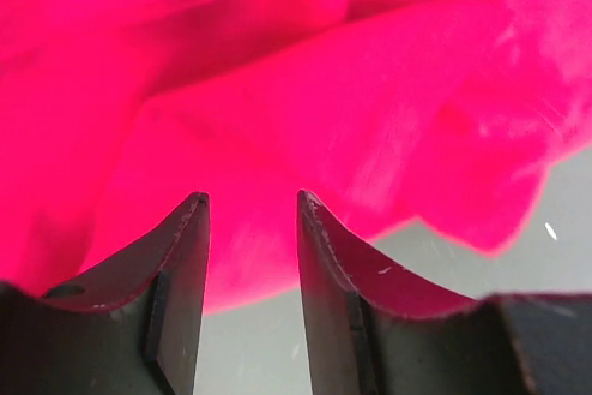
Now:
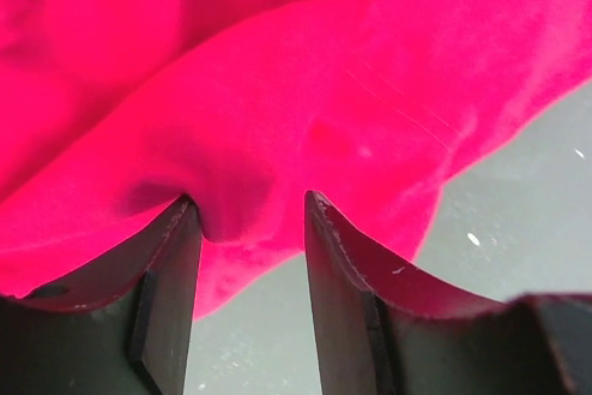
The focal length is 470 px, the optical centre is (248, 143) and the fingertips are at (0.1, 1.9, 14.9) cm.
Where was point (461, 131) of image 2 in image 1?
[568, 119]
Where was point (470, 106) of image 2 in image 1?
[574, 98]
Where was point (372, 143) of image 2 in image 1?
[490, 124]
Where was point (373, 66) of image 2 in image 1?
[495, 60]
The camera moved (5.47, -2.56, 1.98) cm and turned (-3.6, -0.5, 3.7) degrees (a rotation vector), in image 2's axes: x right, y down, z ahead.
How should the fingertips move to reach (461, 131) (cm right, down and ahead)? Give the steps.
Same point in image 1: (568, 119)
Lens distortion: small
Without the rotation = (568, 119) rotated by (3.6, 0.5, -3.7) degrees = (573, 68)
Disparity in x = 573 - 461 = 112 px
Pixels from centre = 573 - 248 = 325 px
Depth = (focal length · move right - pixels from centre · move ahead) / disparity = (470 · 5.47 - 325 · 1.98) / 112 = (2570.9 - 643.5) / 112 = 1927.4 / 112 = 17.2 cm
Right of the camera = (x - centre x) · depth / focal length = (461 - 248) · 17.2 / 470 = 7.8 cm
Down from the camera = (y - centre y) · depth / focal length = (131 - 143) · 17.2 / 470 = -0.4 cm
From the fingertips = (right, down, depth) - fingertips = (7.8, -0.4, 17.2) - (0.1, 1.9, 14.9) = (7.7, -2.3, 2.3) cm
Is that point where the fingertips would close? no
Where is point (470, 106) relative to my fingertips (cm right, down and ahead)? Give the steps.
Same point in image 1: (574, 98)
Lens distortion: small
Without the rotation = (574, 98) rotated by (3.6, 0.5, -3.7) degrees = (579, 46)
Disparity in x = 579 - 470 = 109 px
Pixels from centre = 579 - 248 = 331 px
Depth = (focal length · move right - pixels from centre · move ahead) / disparity = (470 · 5.47 - 331 · 1.98) / 109 = (2570.9 - 655.38) / 109 = 1915.52 / 109 = 17.6 cm
Right of the camera = (x - centre x) · depth / focal length = (470 - 248) · 17.6 / 470 = 8.3 cm
Down from the camera = (y - centre y) · depth / focal length = (106 - 143) · 17.6 / 470 = -1.4 cm
From the fingertips = (right, down, depth) - fingertips = (8.3, -1.4, 17.6) - (0.1, 1.9, 14.9) = (8.2, -3.3, 2.7) cm
Is that point where the fingertips would close? no
